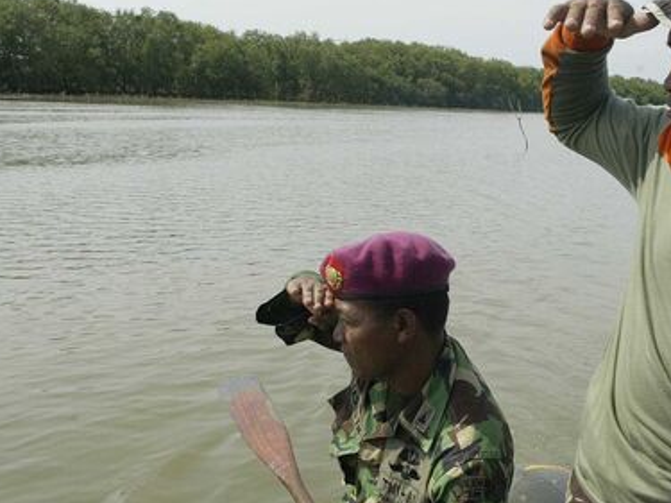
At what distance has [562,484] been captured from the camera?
307 centimetres

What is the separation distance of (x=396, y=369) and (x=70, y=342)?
4.95 m

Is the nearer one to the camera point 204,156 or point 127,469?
point 127,469

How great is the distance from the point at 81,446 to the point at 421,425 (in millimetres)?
3202

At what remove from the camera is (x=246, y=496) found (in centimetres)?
469

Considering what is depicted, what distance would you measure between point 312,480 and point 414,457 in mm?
2522

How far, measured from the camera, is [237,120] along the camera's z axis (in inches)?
1561

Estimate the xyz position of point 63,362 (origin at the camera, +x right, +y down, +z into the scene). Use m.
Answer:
(-1.95, 0.80, 6.48)

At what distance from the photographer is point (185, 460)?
5.04 m

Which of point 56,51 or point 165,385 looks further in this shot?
point 56,51

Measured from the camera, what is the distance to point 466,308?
338 inches

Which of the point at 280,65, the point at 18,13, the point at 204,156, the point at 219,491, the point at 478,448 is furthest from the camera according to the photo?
the point at 280,65

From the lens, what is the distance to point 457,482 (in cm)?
229

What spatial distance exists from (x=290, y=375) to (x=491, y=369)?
162cm

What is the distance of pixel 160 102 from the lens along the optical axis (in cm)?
5904

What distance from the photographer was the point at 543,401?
627cm

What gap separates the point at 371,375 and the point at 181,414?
10.9ft

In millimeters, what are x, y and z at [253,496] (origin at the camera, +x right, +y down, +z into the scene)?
(-435, 1307, 4691)

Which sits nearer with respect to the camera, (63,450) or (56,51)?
(63,450)

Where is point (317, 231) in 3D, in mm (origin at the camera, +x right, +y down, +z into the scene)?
(-248, -281, 12587)

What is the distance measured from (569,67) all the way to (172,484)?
3.41 m

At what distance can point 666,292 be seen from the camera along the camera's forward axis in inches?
72.9

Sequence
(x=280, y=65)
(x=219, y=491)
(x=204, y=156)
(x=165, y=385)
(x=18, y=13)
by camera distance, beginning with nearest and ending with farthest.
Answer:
(x=219, y=491) → (x=165, y=385) → (x=204, y=156) → (x=18, y=13) → (x=280, y=65)
